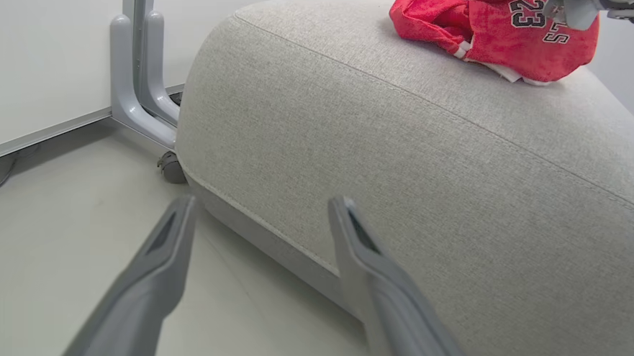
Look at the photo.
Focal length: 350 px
### what depth is pixel (202, 253) at
Answer in centimeters. Roughly is fine.
52 cm from the camera.

### Please compute the straight-line distance between pixel (509, 131) and pixel (202, 253). Answer in centimeters. Roughly is fine.
Looks like 43 cm.

### Determine whether pixel (626, 175) is positioned farther from the camera than pixel (589, 113).
Nope.

### What's the camera's distance to pixel (469, 129)? Answer in centimeters. Roughly is fine.
I'd say 32 cm.

### Can you tell how far pixel (503, 126) is from the camera? Answer in centimeters. Roughly is fine.
32 cm or so.

